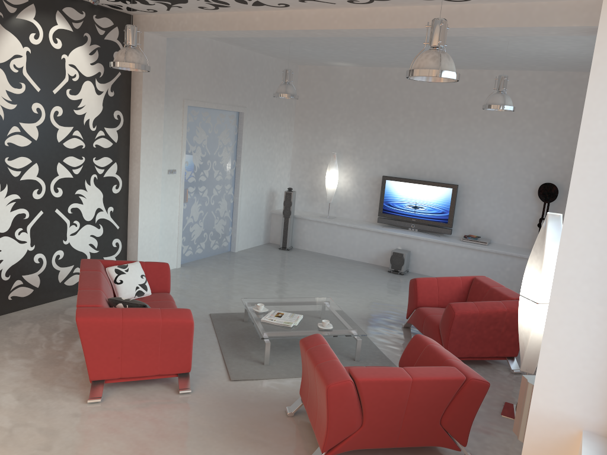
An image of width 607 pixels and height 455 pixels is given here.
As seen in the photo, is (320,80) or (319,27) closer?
(319,27)

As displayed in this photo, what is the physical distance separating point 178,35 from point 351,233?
4.62m

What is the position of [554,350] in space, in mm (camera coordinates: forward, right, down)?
(2104, 1005, 492)

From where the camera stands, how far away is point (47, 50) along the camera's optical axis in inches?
225

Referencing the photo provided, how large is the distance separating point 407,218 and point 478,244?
1328 mm

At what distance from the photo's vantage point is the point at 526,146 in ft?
28.1

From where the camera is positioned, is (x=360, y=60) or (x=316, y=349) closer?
(x=316, y=349)

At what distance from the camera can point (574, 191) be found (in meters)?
2.00

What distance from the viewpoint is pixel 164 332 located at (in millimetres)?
4349

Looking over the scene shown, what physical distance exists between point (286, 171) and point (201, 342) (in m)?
5.68

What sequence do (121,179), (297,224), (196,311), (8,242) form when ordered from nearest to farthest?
(8,242) → (196,311) → (121,179) → (297,224)

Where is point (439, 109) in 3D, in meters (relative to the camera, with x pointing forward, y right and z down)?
(9.17, 2.37, -2.05)

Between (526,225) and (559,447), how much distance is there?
716 centimetres

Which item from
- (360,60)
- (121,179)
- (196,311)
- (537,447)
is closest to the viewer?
(537,447)

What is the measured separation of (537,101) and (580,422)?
7404 millimetres

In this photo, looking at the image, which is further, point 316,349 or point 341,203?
point 341,203

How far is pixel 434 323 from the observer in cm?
559

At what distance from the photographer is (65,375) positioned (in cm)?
456

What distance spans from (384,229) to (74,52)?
5.64 metres

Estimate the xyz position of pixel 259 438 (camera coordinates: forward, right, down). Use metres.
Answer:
(3.90, -0.32, 1.57)

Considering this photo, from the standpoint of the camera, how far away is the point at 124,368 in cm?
432

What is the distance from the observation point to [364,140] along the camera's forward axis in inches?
390

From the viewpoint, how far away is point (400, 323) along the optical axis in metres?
6.58
